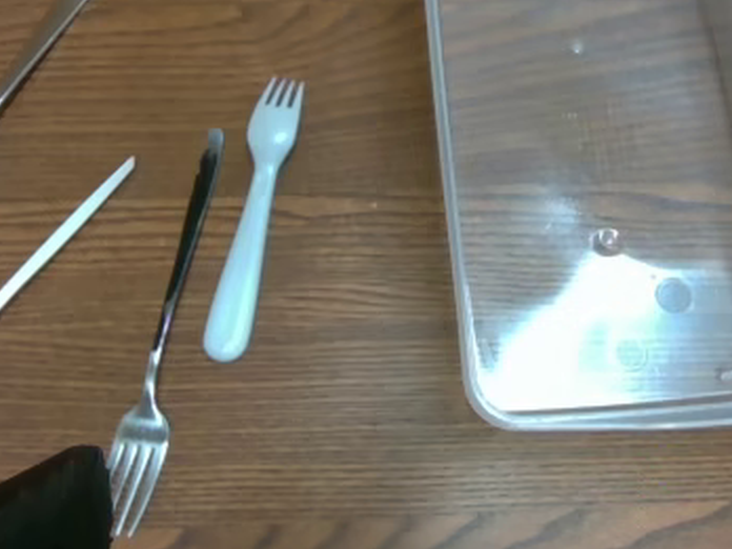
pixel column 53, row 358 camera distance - 34.8 centimetres
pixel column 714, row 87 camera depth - 36.8 centimetres
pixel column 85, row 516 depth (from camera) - 9.5 centimetres
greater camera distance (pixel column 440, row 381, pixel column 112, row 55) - pixel column 112, row 55
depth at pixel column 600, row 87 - 37.2 centimetres
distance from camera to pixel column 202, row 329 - 34.8 centimetres
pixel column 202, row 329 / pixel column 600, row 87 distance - 25.2 centimetres
